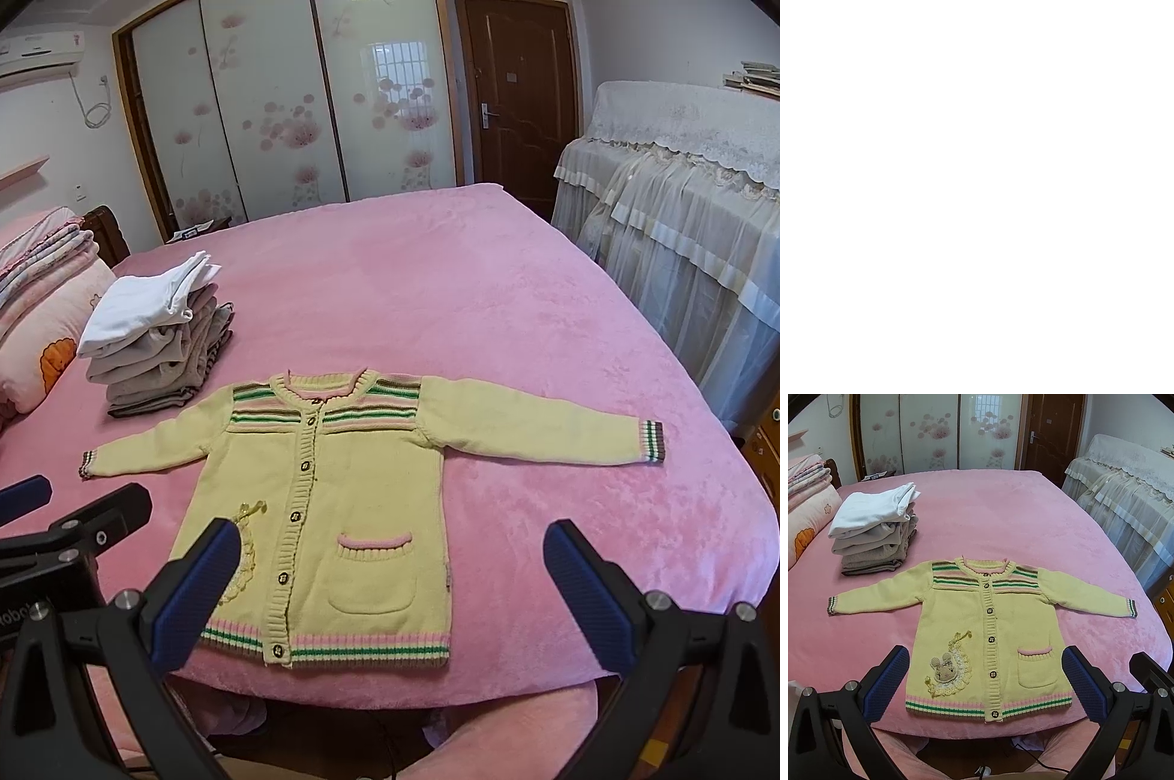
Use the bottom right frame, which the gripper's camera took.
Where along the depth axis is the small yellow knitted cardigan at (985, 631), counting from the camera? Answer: 36.3 cm
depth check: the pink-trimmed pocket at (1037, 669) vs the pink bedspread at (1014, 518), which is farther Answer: the pink bedspread
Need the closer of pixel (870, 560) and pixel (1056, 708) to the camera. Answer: pixel (1056, 708)
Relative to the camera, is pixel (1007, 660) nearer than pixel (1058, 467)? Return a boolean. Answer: true
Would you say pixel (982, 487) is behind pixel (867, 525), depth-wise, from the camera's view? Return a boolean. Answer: true
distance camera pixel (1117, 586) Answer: 47.0 cm
